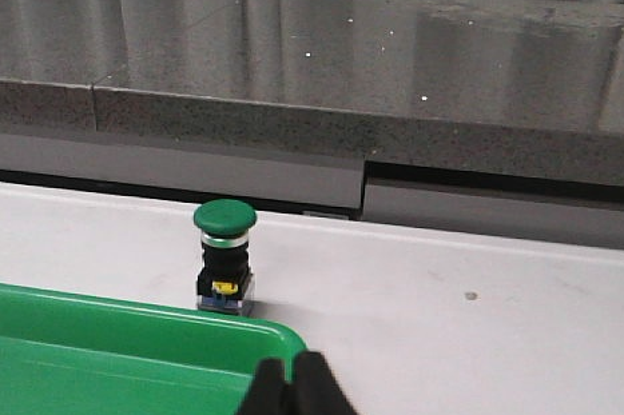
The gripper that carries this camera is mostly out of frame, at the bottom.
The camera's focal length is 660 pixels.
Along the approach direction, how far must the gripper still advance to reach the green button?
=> I'd say 269 mm.
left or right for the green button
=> It's left for the green button.
